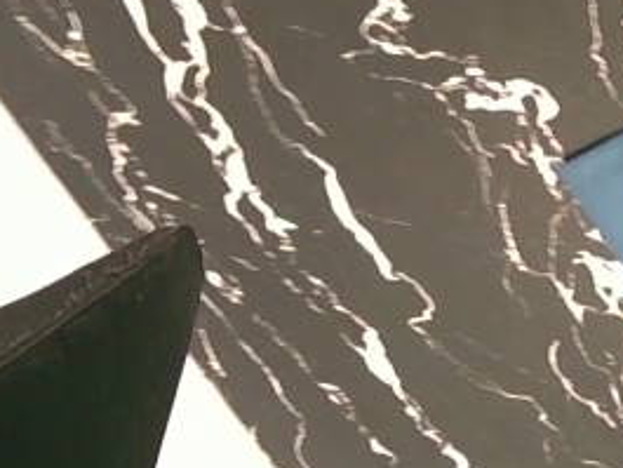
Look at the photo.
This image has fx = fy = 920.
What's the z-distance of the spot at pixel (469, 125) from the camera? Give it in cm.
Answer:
30.0 cm
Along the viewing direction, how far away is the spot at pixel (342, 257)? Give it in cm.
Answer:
37.1 cm
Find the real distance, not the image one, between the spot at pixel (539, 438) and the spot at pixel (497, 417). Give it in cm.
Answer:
1.9 cm
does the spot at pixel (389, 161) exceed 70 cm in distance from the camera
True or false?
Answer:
False
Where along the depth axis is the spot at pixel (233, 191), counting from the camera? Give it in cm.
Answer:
38.7 cm
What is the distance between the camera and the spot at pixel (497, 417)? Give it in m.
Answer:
0.367 m
